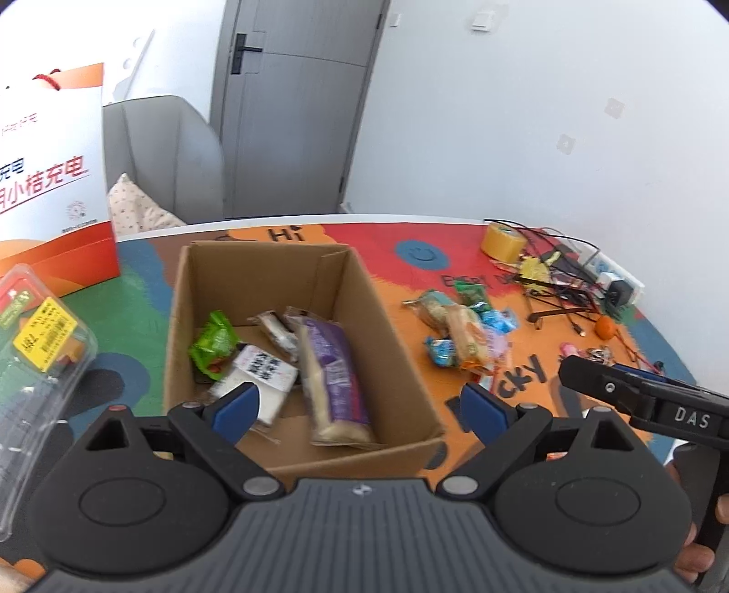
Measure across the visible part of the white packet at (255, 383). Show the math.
True size ≈ 5.2 cm
Edge pixels: (229, 367), (285, 402)
Apparent size = √((285 − 229)² + (402 − 367)²) = 66 px
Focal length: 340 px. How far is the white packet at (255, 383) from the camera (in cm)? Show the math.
Depth = focal length × true size / apparent size = 340 × 5.2 / 66 = 26.8 cm
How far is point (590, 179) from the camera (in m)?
0.734
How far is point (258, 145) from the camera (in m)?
1.714
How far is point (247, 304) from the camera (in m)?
0.320
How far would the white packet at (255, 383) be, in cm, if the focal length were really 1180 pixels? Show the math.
Depth = focal length × true size / apparent size = 1180 × 5.2 / 66 = 93.0 cm
